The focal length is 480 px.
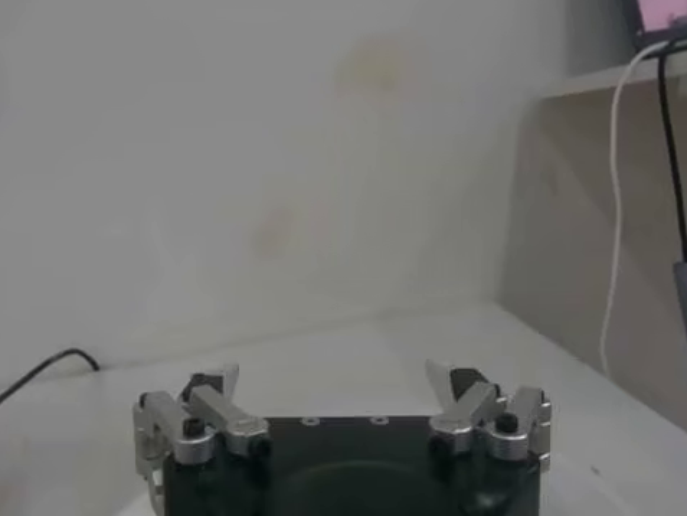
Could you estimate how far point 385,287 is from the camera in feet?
1.995

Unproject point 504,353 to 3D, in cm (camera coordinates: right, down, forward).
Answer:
(16.1, 9.6, 48.8)

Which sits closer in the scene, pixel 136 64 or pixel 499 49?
pixel 136 64

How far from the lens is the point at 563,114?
0.598 metres

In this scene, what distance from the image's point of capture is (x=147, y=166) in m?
0.528

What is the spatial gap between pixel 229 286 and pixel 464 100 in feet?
1.170

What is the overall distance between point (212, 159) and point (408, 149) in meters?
0.230

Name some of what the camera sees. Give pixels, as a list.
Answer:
- black cable (3, 397)

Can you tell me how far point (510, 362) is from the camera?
47.1cm

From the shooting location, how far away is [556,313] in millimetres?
658

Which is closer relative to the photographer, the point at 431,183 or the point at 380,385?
the point at 380,385

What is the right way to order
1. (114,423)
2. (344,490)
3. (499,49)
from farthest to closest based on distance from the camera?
(499,49)
(114,423)
(344,490)

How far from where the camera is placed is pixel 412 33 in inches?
21.39

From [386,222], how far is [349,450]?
1.501 ft

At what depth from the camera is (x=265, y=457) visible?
14.3 cm

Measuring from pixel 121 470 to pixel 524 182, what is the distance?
54.1cm

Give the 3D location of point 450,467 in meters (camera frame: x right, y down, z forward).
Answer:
(0.031, 0.061, 0.140)

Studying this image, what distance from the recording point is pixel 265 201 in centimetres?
55.9
